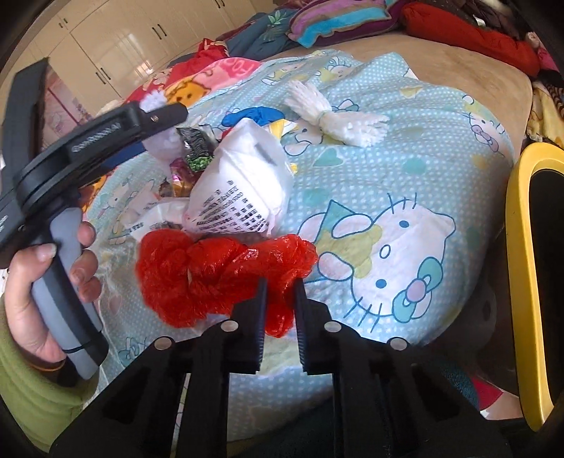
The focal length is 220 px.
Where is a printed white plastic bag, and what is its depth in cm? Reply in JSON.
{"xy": [241, 193], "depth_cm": 12.6}
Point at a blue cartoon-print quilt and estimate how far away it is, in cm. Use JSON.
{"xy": [400, 218], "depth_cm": 13.6}
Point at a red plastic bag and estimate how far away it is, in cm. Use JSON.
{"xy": [189, 280], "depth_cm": 13.2}
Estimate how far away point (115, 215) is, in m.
0.33
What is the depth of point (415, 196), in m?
0.14
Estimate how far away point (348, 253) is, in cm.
13.8
